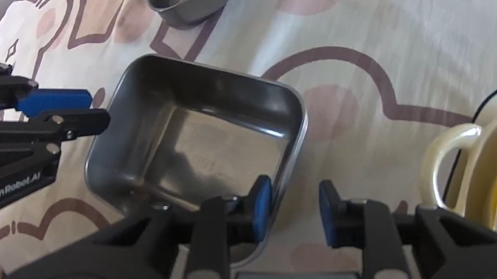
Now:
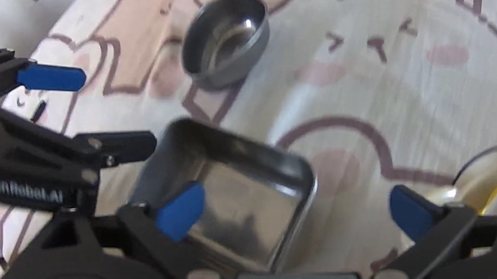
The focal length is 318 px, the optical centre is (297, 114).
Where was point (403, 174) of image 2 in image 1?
[408, 112]
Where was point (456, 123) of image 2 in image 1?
[466, 56]
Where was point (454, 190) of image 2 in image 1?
[476, 129]
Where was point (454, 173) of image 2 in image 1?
[469, 110]
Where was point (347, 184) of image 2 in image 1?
[344, 125]
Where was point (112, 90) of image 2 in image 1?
[77, 41]
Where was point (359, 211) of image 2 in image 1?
[359, 157]
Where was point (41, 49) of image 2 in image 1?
[9, 13]
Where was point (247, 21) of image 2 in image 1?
out of view
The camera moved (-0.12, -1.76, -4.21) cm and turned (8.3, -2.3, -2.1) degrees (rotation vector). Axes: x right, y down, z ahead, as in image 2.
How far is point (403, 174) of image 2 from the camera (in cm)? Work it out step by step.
In image 1: (408, 112)
Lens distortion: too large to triangulate
Depth: about 25.4 cm
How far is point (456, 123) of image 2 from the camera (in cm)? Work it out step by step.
In image 1: (466, 56)
Lens distortion: too large to triangulate
Depth: about 26.9 cm
